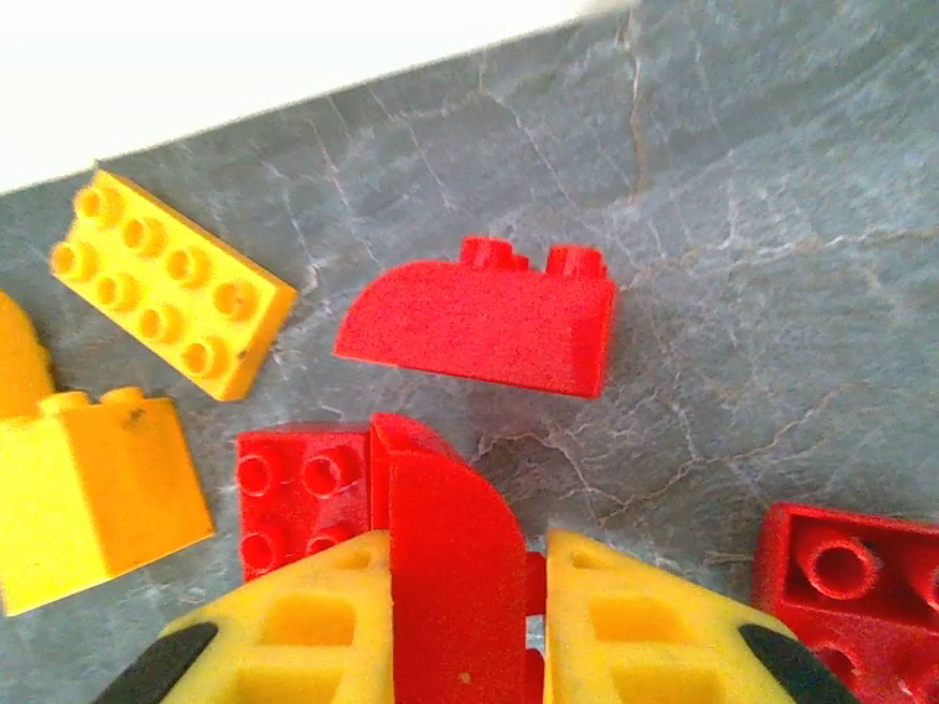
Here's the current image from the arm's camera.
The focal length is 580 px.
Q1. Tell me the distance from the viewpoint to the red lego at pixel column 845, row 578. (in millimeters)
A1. The estimated depth of the red lego at pixel column 845, row 578 from the camera is 91 millimeters.

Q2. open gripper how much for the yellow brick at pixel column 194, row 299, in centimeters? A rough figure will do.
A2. The yellow brick at pixel column 194, row 299 is approximately 3 centimeters in width.

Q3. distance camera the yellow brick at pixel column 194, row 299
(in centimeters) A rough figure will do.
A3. The depth of the yellow brick at pixel column 194, row 299 is 14 centimeters.

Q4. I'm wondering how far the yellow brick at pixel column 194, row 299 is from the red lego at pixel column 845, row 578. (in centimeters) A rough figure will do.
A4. A string stretched from the red lego at pixel column 845, row 578 to the yellow brick at pixel column 194, row 299 would measure 14 centimeters.

